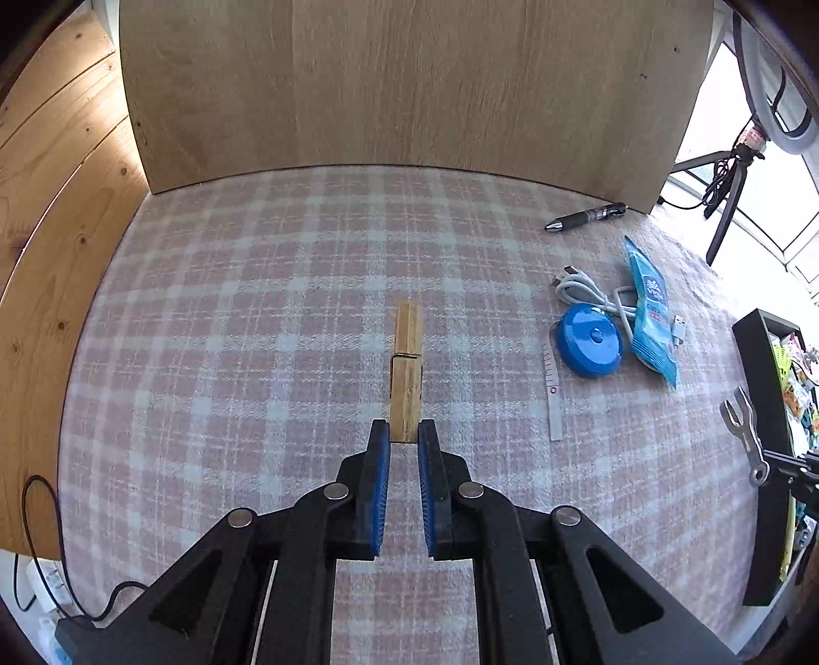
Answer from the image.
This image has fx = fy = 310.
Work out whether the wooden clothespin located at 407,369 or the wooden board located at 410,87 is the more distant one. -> The wooden board
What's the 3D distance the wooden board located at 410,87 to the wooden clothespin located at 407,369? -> 244 millimeters
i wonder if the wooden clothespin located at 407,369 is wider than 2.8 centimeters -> Nope
